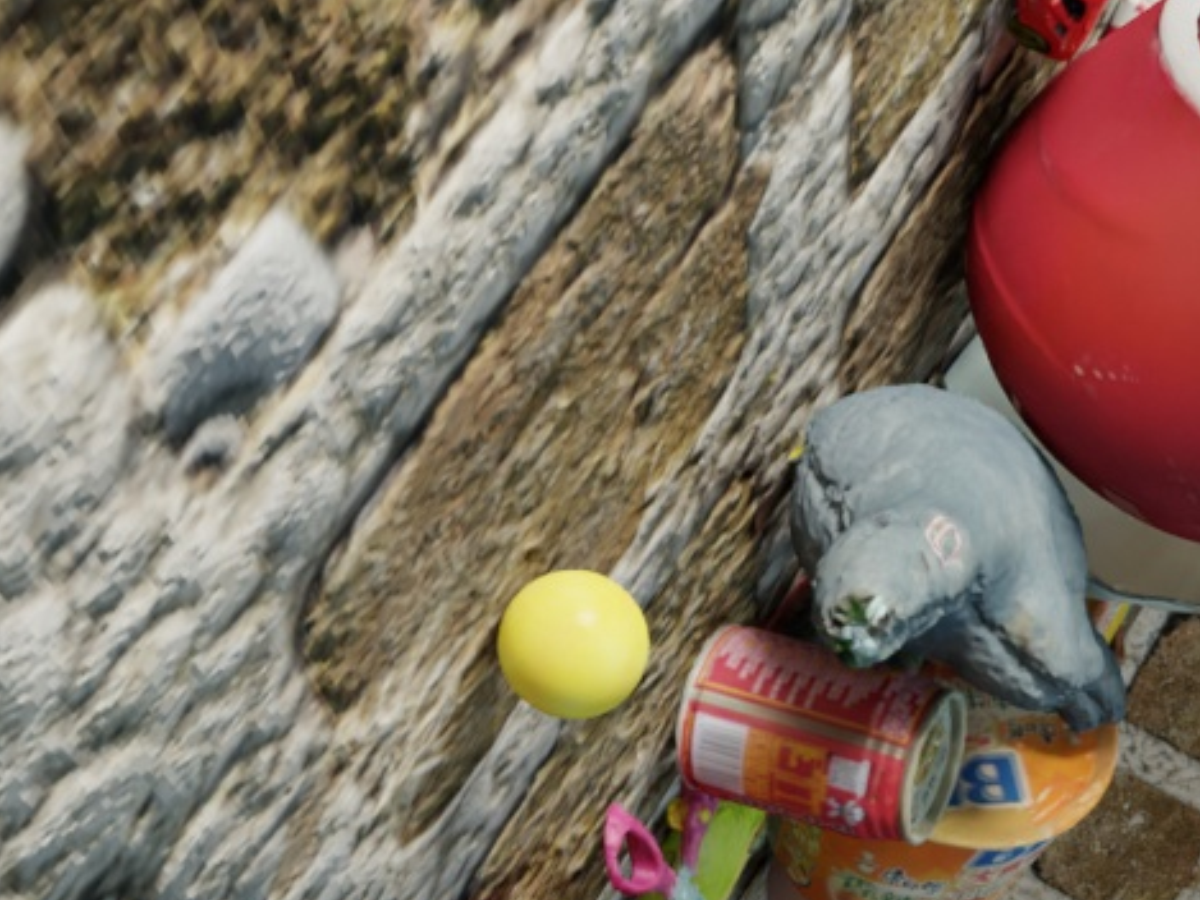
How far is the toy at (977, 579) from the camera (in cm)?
85.8
